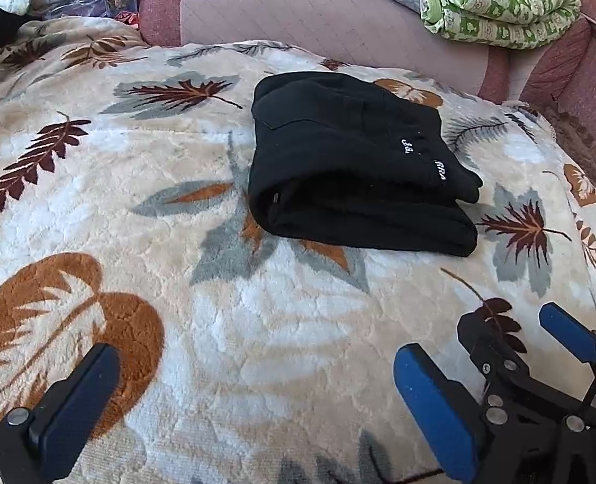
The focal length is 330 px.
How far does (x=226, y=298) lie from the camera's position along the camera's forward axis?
0.547ft

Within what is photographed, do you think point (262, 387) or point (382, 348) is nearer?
point (262, 387)

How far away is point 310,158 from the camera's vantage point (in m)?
0.176

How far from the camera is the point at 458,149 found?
0.348 m

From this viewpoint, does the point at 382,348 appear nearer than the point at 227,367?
No

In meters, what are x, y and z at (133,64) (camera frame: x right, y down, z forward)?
(-0.224, -0.255, 0.368)

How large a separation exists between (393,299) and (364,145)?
96 mm

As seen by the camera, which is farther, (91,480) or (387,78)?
(387,78)

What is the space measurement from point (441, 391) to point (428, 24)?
0.611 m

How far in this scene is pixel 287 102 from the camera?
221 millimetres

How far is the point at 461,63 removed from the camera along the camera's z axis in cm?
53.0

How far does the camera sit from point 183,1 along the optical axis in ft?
1.415

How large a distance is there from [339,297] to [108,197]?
167 millimetres

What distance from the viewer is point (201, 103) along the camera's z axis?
30.0 cm

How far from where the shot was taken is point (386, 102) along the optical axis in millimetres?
276

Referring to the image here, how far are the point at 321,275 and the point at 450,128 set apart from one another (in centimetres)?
32.2

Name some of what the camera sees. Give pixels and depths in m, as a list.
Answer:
- leaf-print blanket (207, 329): 0.152 m

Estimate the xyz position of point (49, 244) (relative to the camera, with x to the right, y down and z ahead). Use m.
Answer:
(-0.154, 0.001, 0.160)
